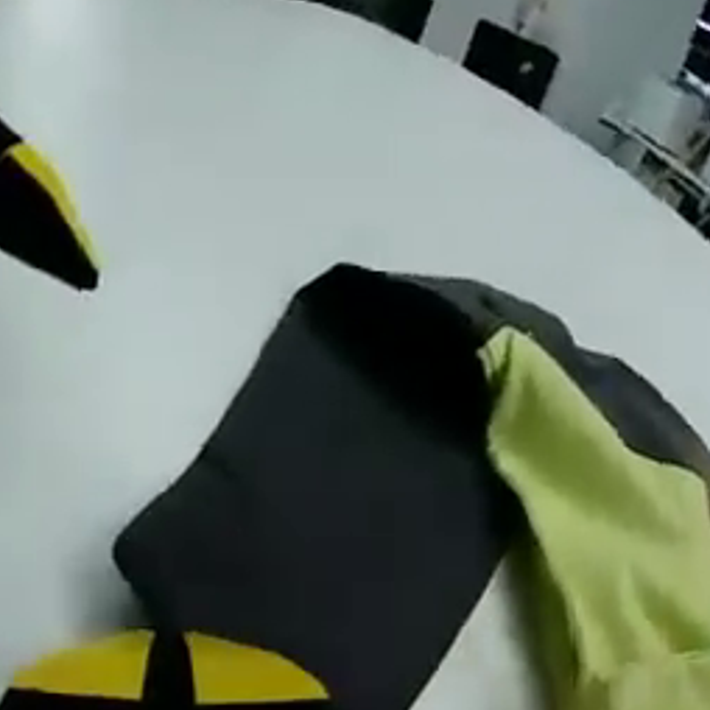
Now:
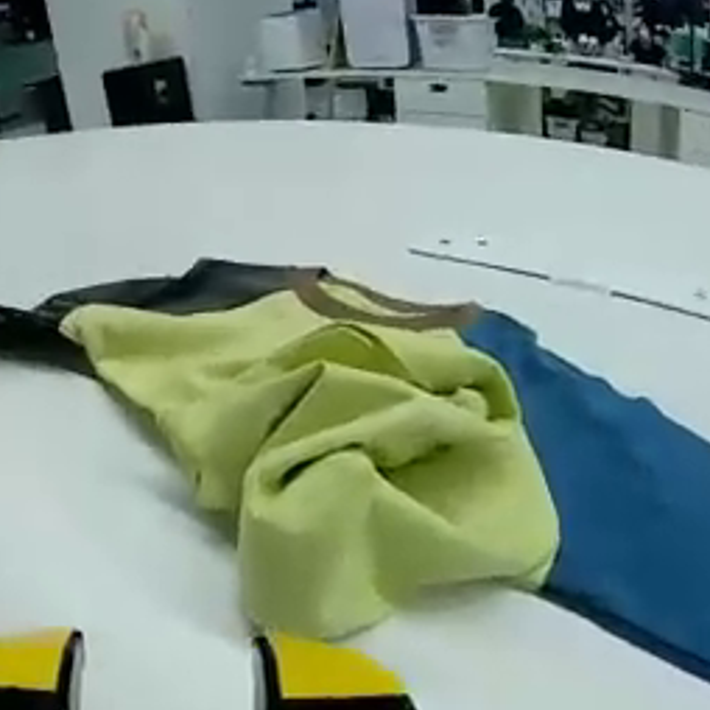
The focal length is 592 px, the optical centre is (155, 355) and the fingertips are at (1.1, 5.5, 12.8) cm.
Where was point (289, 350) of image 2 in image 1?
out of view
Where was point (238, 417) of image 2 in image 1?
out of view
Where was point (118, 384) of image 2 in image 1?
[522, 503]
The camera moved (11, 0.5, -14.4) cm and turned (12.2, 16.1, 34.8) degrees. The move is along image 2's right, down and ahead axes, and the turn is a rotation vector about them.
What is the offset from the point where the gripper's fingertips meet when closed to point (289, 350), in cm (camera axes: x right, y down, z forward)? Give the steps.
In image 1: out of view, so can't triangulate
Depth by eye ≈ 26.7 cm
Right of the camera ≈ 6.2 cm
Down from the camera ≈ -0.2 cm
From the fingertips = (right, down, depth) - fingertips = (6.2, -0.2, 26.7) - (1.1, 5.5, 12.8) = (5.1, -5.7, 13.9) cm
Between the fingers? no
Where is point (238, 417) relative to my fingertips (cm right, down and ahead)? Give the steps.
In image 1: out of view, so can't triangulate
Depth by eye ≈ 23.0 cm
Right of the camera = (x - centre x) × depth / focal length = (238 - 155) × 23.0 / 592 = 3.2 cm
Down from the camera = (y - centre y) × depth / focal length = (417 - 355) × 23.0 / 592 = 2.4 cm
From the fingertips = (right, down, depth) - fingertips = (3.2, 2.4, 23.0) - (1.1, 5.5, 12.8) = (2.1, -3.1, 10.2) cm
Between the fingers? no
